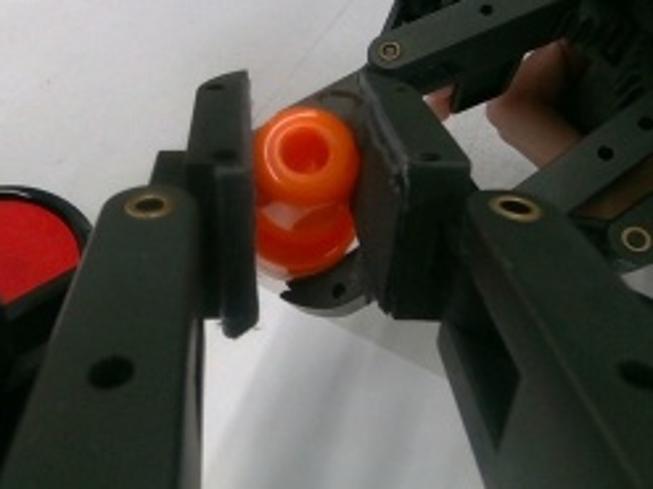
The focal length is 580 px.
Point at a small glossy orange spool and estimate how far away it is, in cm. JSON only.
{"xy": [305, 157], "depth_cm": 10.5}
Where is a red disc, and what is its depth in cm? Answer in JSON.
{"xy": [3, 241], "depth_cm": 19.0}
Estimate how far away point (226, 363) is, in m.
0.188
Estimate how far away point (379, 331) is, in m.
0.204
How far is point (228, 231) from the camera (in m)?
0.081
